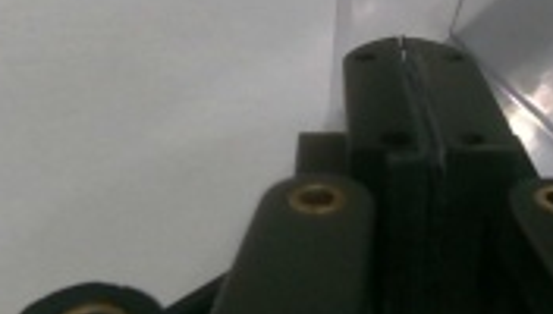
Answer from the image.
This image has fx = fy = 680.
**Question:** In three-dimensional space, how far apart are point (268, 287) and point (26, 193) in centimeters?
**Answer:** 9.5

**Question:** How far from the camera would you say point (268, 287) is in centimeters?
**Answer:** 6.7

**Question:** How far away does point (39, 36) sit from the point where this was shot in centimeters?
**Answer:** 16.8

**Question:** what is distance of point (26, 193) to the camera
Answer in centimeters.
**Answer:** 14.7

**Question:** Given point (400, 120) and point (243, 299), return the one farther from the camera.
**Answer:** point (400, 120)

